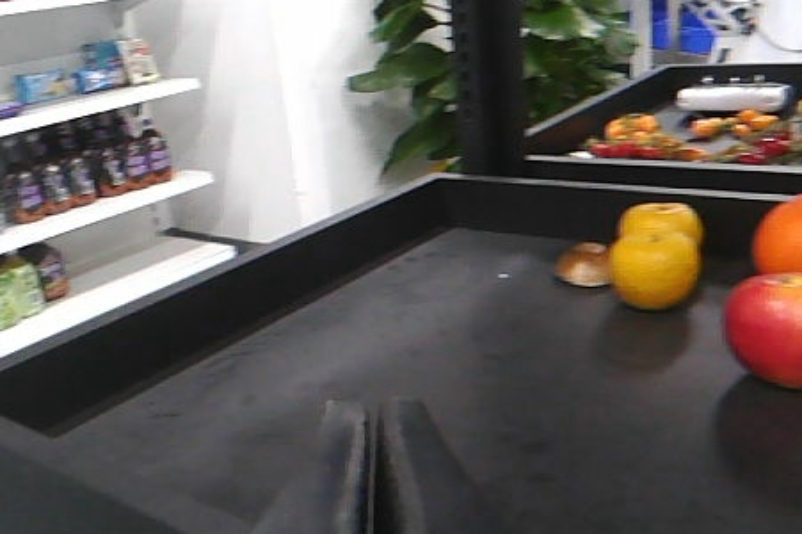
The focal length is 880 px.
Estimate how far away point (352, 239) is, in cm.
105.0
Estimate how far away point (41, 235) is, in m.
2.427
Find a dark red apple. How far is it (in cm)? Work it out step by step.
Pixel: (793, 326)
Endpoints: (793, 273), (793, 388)
Span in pixels = 388 - 273 = 115 px
Physical span ≈ 8.9 cm
Depth = focal length · physical span / span in pixels = 880 · 8.9 / 115 = 68.1 cm
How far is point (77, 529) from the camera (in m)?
0.574
